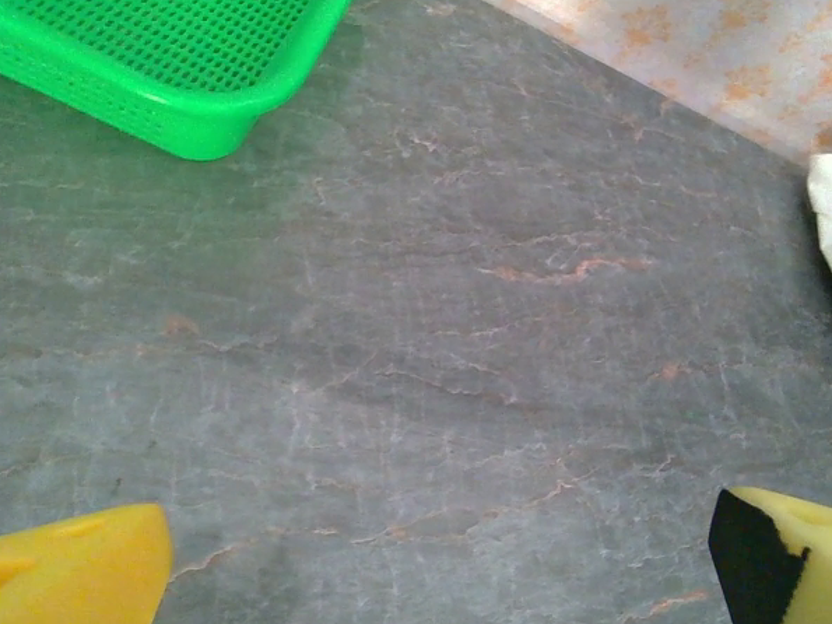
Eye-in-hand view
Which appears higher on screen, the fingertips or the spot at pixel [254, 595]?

the fingertips

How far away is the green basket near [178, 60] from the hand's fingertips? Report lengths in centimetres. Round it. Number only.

41

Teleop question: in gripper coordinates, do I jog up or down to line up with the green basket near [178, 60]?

up

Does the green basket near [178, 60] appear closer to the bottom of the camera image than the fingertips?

no

